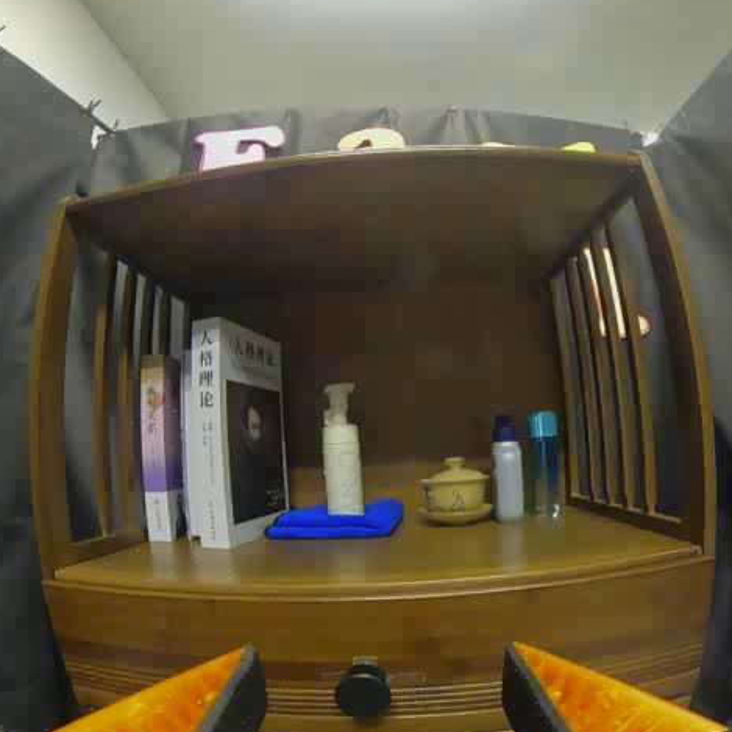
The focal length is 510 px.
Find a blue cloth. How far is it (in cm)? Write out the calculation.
Pixel: (306, 523)
Opposite edges: (270, 527), (402, 516)
Span in pixels = √((402 − 270)² + (527 − 516)²) = 132 px
Real span ≈ 14.4 cm
Distance from the camera = focal length × real span ÷ span in pixels = 510 × 14.4 ÷ 132 = 55.6 cm
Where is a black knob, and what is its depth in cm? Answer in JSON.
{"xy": [361, 687], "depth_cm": 28.5}
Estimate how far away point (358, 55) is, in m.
1.628
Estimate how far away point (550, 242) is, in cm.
54.4
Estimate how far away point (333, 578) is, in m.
0.365
